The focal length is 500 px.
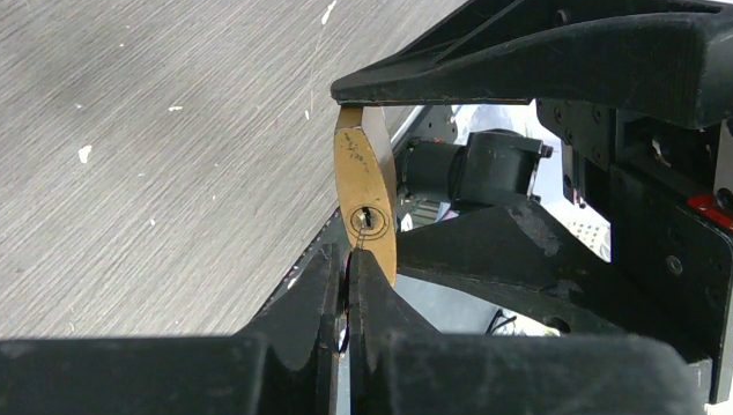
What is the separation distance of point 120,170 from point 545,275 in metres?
0.252

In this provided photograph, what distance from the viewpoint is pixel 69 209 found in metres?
0.283

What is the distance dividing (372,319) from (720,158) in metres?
0.099

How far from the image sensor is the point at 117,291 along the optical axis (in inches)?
12.41

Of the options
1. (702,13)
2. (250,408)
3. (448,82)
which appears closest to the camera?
(250,408)

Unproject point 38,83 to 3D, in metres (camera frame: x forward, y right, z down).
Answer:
(0.258, -0.176, -0.066)

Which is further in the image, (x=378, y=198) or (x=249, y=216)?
(x=249, y=216)

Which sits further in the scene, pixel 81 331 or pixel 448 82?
pixel 81 331

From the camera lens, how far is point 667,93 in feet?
0.350

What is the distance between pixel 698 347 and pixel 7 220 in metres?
0.309

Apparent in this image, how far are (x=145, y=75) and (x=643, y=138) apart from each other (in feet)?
0.902

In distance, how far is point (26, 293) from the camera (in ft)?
0.892

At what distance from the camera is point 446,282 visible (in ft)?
0.644

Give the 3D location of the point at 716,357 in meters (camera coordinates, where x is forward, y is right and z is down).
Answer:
(0.140, 0.096, 0.041)

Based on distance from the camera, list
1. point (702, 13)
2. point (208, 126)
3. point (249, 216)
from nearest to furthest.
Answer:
1. point (702, 13)
2. point (208, 126)
3. point (249, 216)

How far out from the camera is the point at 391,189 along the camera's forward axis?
181 millimetres

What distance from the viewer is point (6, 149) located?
252 mm

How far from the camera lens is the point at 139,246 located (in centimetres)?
32.2

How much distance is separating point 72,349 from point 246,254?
0.373 metres

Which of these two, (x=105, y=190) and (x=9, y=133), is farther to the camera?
(x=105, y=190)

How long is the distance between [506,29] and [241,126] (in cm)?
25.1

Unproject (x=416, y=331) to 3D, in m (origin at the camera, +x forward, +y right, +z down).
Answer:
(0.083, 0.008, 0.020)

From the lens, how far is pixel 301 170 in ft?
1.409
